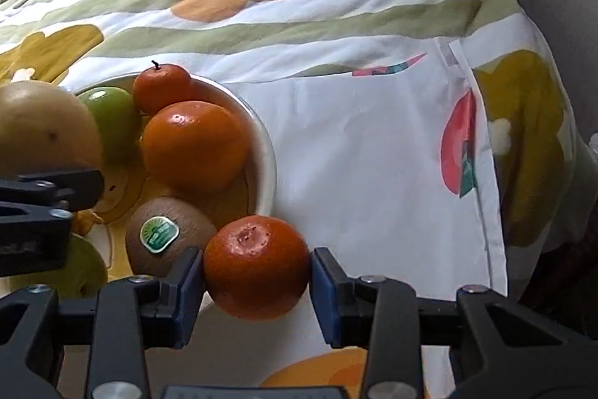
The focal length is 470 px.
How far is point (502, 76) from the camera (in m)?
0.528
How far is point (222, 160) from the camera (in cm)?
25.9
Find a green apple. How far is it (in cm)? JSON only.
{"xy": [112, 105], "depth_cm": 29.0}
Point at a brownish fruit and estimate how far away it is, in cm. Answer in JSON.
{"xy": [27, 128], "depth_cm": 18.7}
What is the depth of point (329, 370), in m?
0.213
